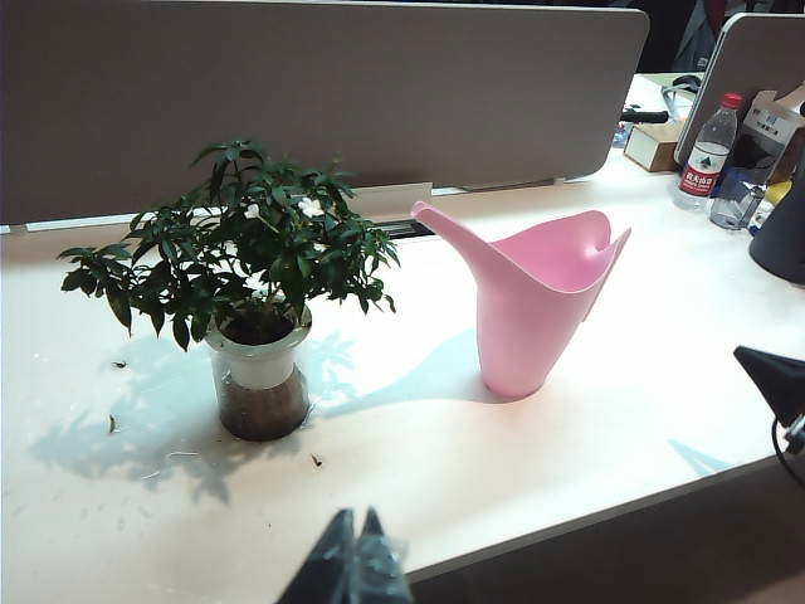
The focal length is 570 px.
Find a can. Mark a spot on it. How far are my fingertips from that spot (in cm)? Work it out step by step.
Where the fingertips would meet: at (357, 532), depth ≈ 9.5 cm
Can: at (533, 308), depth ≈ 59.8 cm
Forward = object depth − fingertip depth = 59.8 − 9.5 = 50.3 cm
Right of the fingertips ≈ 13.6 cm
Down from the fingertips ≈ -3.2 cm
Total distance = √(forward² + right² + down²) = √(50.3² + 13.6² + (-3.2)²) = 52.2 cm
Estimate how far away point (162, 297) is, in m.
0.476
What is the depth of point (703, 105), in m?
1.187
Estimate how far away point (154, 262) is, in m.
0.515
